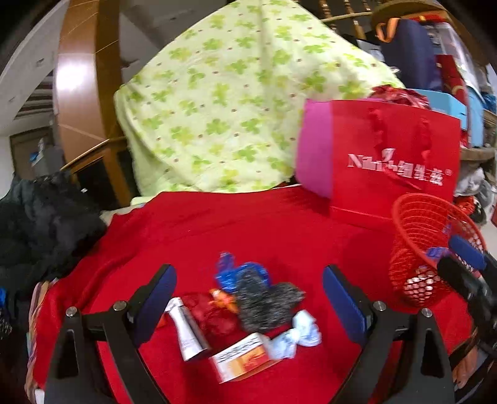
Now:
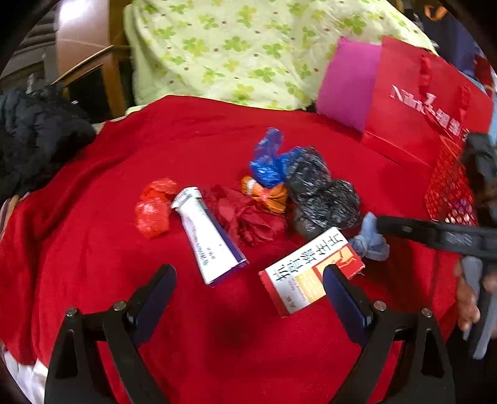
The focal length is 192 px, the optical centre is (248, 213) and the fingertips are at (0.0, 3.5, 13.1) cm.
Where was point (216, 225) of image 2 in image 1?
[191, 325]
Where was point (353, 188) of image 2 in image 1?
[294, 287]
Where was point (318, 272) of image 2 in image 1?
[241, 360]
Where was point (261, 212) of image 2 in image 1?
[222, 314]
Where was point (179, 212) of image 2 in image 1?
[169, 314]
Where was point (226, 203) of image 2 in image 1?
[199, 309]
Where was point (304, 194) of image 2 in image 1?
[243, 307]
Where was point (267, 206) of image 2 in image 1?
[228, 308]
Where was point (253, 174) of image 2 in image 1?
[217, 285]
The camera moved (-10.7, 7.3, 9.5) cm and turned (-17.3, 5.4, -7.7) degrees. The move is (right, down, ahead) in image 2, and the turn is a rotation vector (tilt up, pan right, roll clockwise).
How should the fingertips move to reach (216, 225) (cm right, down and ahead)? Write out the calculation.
Same point in image 1: (191, 325)
Lens distortion: too large to triangulate
Depth by eye ≈ 20.5 cm
Right of the camera = (x − centre x) × depth ÷ focal length = (216 − 248) × 20.5 ÷ 192 = -3.4 cm
Down from the camera = (y − centre y) × depth ÷ focal length = (225 − 213) × 20.5 ÷ 192 = 1.3 cm
From the fingertips = (right, down, depth) − fingertips = (-3.4, 1.3, 20.5) − (0.0, 3.5, 13.1) = (-3.4, -2.2, 7.4) cm
Between the fingers? no
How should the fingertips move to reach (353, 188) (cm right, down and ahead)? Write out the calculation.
Same point in image 1: (294, 287)
Lens distortion: too large to triangulate
Depth by eye ≈ 23.1 cm
Right of the camera ≈ 14.3 cm
Down from the camera ≈ -3.5 cm
From the fingertips = (right, down, depth) − fingertips = (14.3, -3.5, 23.1) − (0.0, 3.5, 13.1) = (14.3, -7.0, 10.0) cm
Between the fingers? no
